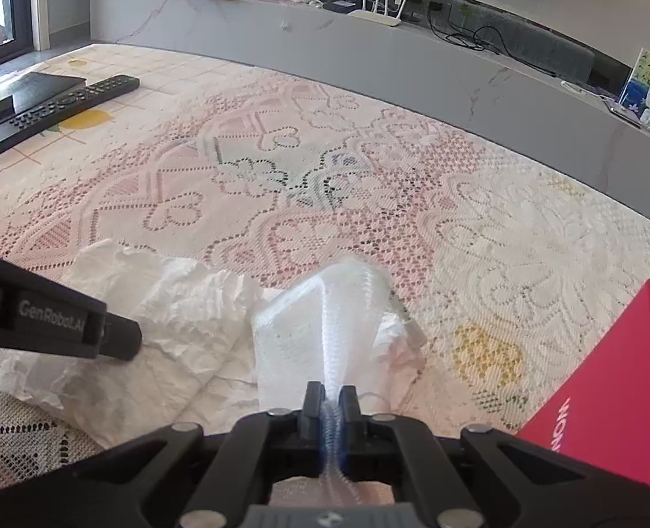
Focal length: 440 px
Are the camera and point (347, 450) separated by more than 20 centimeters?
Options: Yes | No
No
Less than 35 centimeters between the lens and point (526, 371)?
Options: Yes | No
Yes
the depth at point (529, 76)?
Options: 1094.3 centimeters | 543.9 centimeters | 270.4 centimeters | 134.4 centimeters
134.4 centimeters
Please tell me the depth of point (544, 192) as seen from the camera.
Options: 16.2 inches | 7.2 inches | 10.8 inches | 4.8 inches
16.2 inches
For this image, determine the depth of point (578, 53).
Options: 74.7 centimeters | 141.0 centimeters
141.0 centimeters
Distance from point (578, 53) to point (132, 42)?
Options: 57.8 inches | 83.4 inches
83.4 inches
